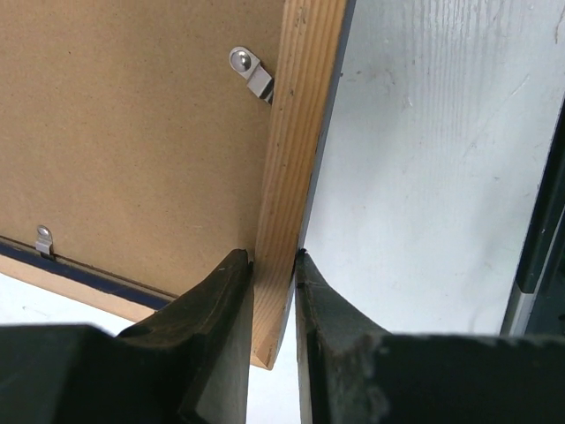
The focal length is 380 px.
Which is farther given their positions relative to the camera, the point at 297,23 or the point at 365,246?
the point at 365,246

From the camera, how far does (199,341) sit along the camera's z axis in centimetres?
7.3

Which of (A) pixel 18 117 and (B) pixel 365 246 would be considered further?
(B) pixel 365 246

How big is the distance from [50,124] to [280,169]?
100mm

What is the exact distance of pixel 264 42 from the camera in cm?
11.4

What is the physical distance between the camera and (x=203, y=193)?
14.6 cm

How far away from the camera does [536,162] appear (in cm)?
20.0

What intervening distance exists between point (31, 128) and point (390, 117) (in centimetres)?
16.4

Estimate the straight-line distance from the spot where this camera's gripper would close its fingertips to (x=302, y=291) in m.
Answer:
0.042

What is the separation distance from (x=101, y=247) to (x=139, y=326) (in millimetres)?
110

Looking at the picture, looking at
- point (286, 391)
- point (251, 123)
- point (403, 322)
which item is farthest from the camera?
point (286, 391)

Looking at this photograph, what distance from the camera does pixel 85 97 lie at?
0.141m

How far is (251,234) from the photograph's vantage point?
0.485 feet

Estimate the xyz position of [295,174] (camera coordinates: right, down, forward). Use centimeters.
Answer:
(0.4, -1.1, 11.7)

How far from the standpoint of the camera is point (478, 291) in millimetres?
257

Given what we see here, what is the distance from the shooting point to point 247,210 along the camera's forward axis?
0.143 meters

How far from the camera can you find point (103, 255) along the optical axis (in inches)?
6.92

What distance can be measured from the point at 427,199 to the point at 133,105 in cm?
16.4

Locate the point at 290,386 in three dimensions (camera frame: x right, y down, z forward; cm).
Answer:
(0.7, 16.4, 35.6)

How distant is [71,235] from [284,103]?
128mm

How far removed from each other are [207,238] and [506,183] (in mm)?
166

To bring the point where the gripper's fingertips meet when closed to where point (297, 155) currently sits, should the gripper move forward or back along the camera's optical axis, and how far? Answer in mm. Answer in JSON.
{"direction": "back", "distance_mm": 36}

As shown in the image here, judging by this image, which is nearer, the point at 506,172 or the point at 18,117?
the point at 18,117

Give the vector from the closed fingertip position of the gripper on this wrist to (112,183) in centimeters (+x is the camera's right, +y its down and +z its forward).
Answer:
(-6.5, -3.0, 0.7)

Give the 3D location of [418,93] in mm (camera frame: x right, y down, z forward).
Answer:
(67, -59, 188)

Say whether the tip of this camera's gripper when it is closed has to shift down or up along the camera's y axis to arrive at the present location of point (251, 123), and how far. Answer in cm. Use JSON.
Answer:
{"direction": "up", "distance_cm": 4.8}

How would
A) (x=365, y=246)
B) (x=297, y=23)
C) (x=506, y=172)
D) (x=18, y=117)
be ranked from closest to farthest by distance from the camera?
(x=297, y=23), (x=18, y=117), (x=506, y=172), (x=365, y=246)
